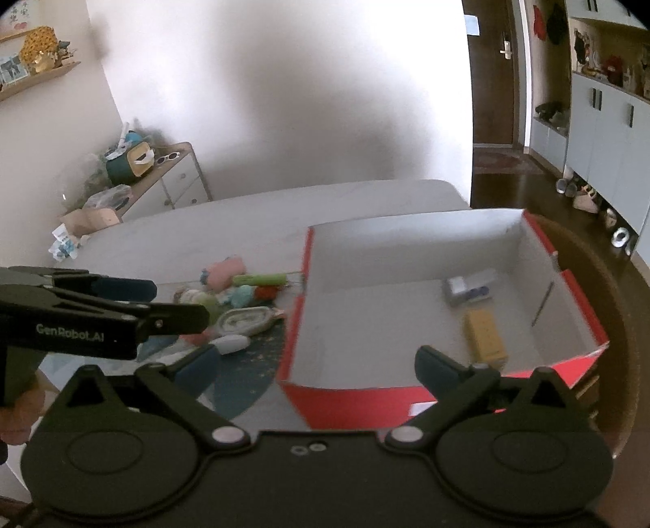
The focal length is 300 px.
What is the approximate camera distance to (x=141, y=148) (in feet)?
3.058

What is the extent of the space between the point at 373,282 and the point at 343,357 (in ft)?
0.364

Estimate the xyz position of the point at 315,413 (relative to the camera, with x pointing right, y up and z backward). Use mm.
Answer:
(-12, -109, -237)

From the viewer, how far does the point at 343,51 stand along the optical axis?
86.8 cm

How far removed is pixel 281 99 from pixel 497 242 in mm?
1034

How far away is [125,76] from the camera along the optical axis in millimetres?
837

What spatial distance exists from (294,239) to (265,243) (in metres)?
0.055

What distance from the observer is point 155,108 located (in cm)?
95.4

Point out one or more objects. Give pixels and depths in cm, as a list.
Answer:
- yellow packet [484,334]: 28.1 cm
- red box [366,402]: 21.1 cm
- dark round mat [244,385]: 31.9 cm

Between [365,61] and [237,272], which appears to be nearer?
[237,272]

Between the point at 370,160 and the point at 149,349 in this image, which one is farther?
the point at 370,160

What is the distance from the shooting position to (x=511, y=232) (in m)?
0.331

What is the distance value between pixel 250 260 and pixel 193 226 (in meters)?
0.250

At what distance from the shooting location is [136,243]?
0.654 metres

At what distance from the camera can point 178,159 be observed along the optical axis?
1.021 meters

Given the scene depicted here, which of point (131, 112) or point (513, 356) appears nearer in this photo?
point (513, 356)

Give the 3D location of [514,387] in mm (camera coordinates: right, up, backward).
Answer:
(55, -31, -74)

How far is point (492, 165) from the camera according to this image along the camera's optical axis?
200.6cm
